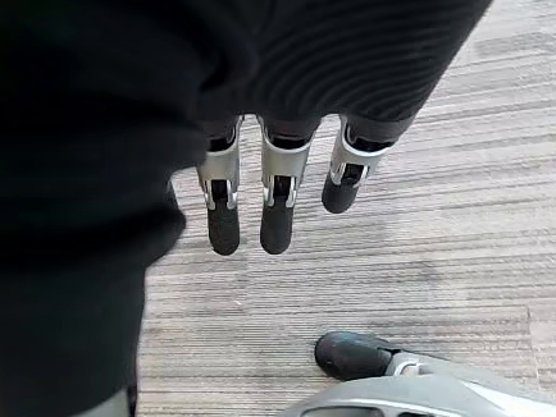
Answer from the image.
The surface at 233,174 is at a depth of 5.5 inches.
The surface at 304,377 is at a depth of 20.3 inches.
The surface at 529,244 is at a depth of 20.4 inches.
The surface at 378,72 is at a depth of 3.1 inches.
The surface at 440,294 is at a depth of 20.4 inches.
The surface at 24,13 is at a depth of 1.5 inches.
